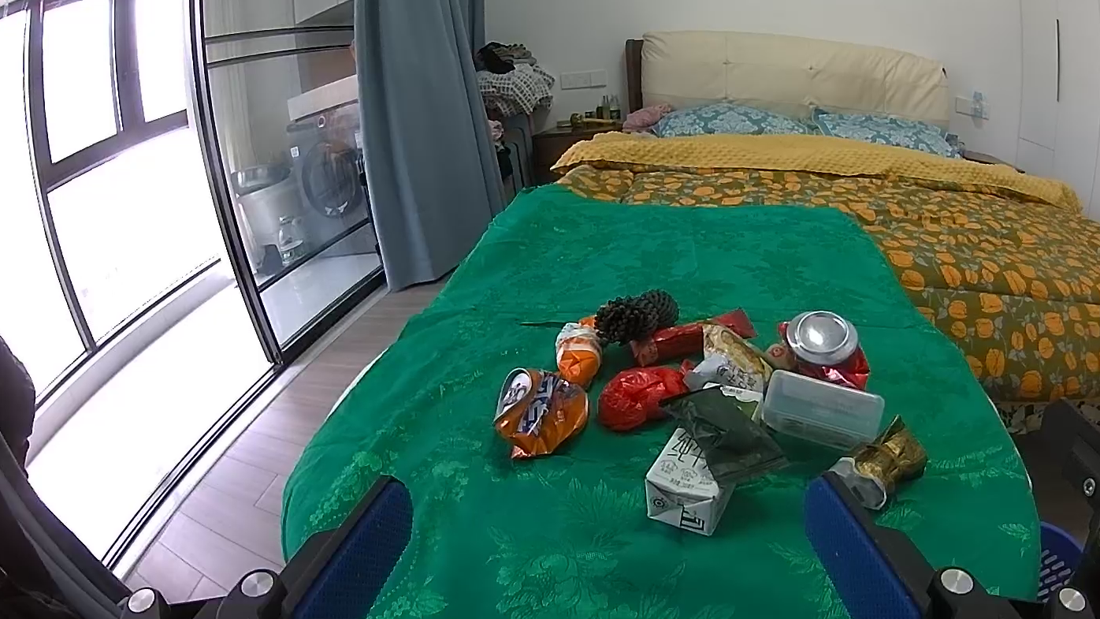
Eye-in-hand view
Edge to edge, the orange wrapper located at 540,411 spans 7.3 centimeters.
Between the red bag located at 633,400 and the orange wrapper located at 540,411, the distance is 7.5 centimeters.
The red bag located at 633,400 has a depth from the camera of 39.1 centimeters.
